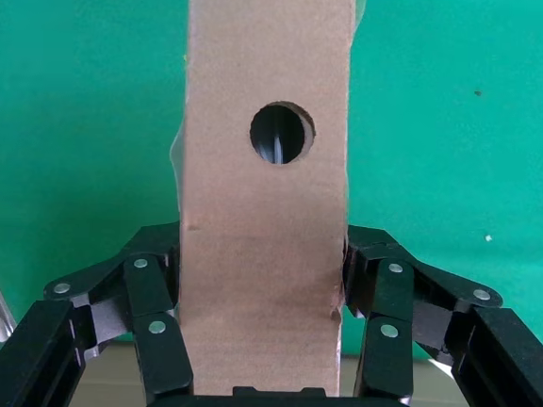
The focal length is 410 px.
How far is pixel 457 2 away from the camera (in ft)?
1.366

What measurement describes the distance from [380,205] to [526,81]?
190mm

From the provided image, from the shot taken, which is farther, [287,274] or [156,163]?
[156,163]

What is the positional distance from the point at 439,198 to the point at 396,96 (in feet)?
0.355

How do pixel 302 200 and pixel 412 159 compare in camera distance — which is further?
pixel 412 159

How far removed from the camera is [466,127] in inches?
16.50

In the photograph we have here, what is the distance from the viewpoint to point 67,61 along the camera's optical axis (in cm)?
35.4

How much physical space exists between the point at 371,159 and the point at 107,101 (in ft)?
0.834

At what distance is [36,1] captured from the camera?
0.353 m

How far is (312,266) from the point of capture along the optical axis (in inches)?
5.17

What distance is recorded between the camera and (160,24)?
0.364m

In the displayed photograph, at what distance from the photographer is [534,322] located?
16.90 inches

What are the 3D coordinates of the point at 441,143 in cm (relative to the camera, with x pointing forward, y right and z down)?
(41.7, 16.5, -5.9)

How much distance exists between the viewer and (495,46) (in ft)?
1.381

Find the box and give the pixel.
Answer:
(267, 112)

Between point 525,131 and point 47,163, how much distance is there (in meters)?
0.457

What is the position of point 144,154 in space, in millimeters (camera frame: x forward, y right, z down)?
(361, -114, -44)

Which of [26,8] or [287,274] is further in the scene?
[26,8]
